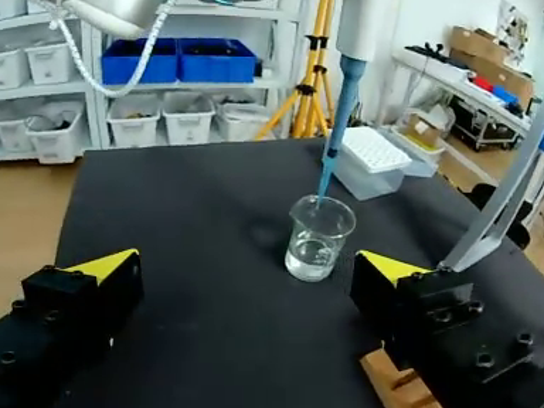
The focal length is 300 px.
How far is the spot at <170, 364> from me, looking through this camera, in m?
Approximately 0.238 m.

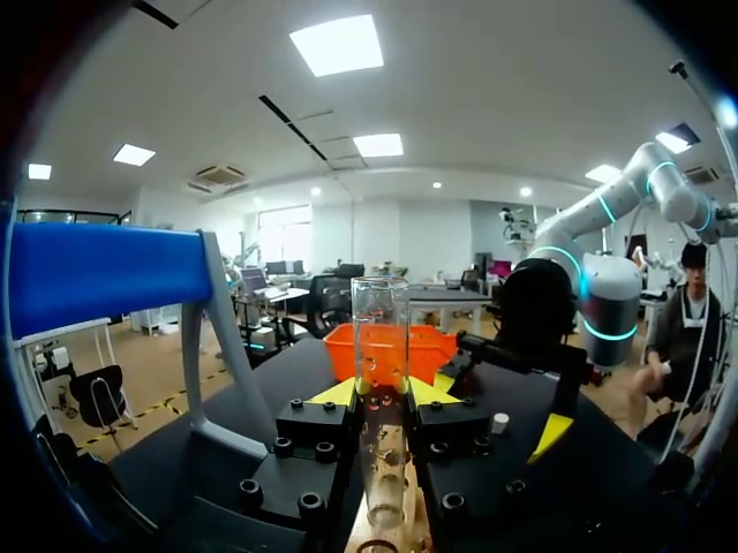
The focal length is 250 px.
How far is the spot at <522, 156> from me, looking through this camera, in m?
Approximately 2.771 m.

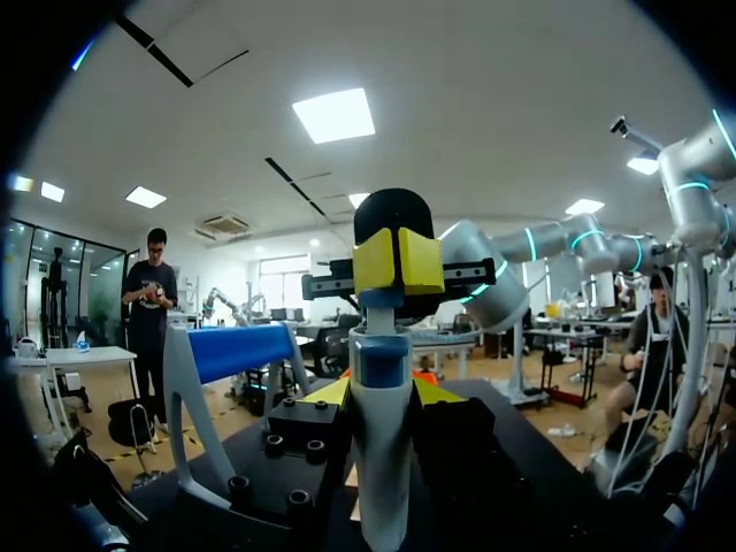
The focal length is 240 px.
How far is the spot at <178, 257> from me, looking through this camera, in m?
Approximately 3.594 m.

